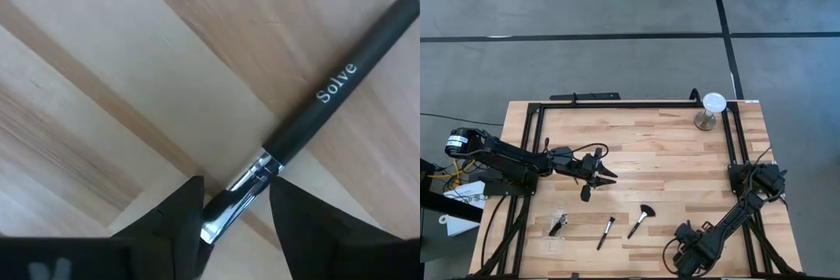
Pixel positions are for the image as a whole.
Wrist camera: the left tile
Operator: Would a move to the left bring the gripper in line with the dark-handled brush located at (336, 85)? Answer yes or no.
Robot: no
